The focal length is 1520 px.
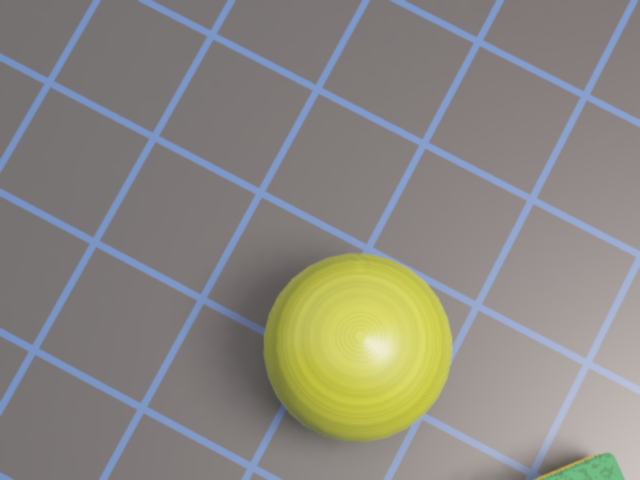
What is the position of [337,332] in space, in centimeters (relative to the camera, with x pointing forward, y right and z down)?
(54.4, 0.6, 3.3)

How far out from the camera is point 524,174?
0.627m

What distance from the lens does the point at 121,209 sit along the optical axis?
0.623 meters

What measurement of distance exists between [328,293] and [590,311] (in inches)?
4.96

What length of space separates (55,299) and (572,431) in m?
0.215

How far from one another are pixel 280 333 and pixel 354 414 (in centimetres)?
4.0

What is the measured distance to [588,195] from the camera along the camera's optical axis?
0.626 m

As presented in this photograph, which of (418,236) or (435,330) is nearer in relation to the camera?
(435,330)

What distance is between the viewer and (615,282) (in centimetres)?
61.9

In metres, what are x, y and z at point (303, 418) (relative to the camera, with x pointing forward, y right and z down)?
(0.563, -0.006, 0.066)

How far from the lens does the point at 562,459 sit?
606 mm

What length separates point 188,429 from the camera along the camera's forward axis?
1.992ft

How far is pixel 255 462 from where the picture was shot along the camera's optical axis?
0.605 metres

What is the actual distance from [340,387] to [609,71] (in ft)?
0.626

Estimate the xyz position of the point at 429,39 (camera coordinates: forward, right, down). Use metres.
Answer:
(0.637, 0.046, -0.084)

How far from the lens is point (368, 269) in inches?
21.99

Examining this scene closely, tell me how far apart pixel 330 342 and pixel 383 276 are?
0.033 m

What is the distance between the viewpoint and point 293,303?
55.8cm

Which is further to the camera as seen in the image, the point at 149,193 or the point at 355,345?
the point at 149,193
